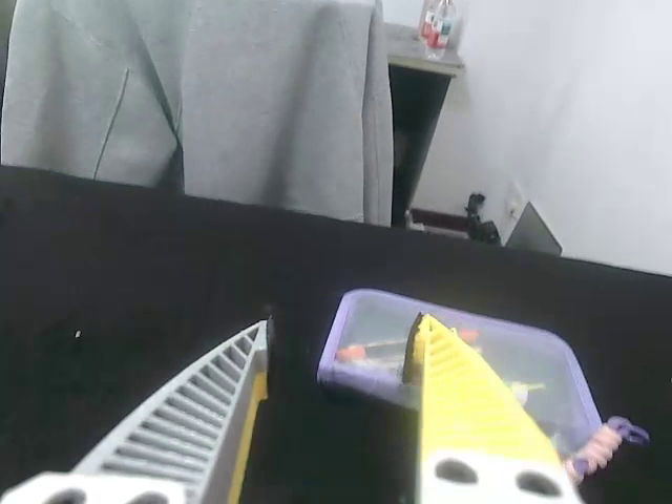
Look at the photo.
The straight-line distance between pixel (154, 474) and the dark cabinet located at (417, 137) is 1.74 metres.
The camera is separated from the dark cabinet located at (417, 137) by 1.73 metres.
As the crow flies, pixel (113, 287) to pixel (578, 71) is 1.33 metres.
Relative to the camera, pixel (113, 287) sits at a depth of 0.44 metres.
